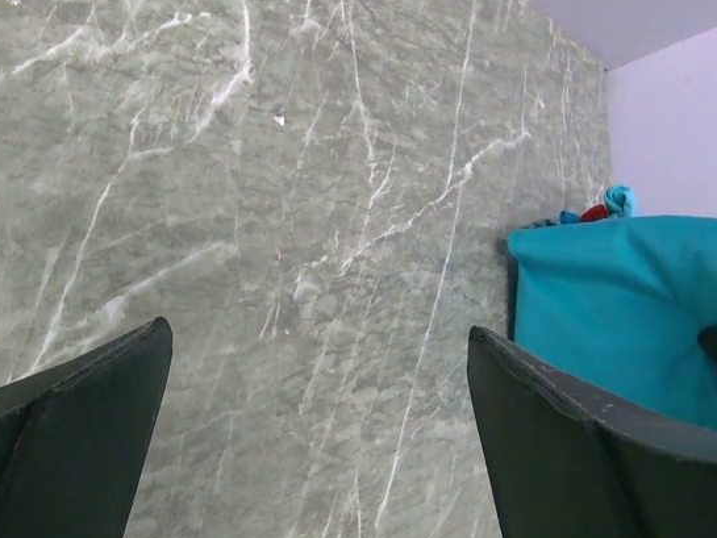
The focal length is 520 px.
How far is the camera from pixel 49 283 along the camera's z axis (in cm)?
27.0

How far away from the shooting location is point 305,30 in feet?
1.365

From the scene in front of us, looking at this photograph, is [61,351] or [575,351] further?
[575,351]

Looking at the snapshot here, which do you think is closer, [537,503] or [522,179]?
[537,503]

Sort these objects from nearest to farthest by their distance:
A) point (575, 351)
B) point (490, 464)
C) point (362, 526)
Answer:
point (490, 464)
point (362, 526)
point (575, 351)

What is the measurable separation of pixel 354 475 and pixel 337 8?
0.387 meters

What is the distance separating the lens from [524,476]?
103 mm

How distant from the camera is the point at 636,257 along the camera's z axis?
0.456 metres

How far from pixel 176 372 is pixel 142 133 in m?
0.150

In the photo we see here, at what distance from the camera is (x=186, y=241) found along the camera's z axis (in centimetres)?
32.6

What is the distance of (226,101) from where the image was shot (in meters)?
0.359

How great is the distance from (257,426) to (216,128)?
0.206 meters

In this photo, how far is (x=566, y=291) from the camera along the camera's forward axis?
507mm

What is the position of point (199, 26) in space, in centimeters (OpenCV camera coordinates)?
(-11.0, -16.7, 35.1)

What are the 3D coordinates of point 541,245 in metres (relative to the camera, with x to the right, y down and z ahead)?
(0.179, -0.023, 0.512)

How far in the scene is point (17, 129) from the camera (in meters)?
0.269

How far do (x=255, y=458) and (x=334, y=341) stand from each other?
104mm

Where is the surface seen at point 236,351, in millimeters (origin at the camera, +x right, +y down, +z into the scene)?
(-82, 55, 340)

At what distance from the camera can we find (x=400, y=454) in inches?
16.93

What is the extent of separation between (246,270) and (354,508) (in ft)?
0.658

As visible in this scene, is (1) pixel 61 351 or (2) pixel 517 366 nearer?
(2) pixel 517 366

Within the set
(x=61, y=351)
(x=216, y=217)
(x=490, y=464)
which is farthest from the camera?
(x=216, y=217)

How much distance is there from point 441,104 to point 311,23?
0.544 feet
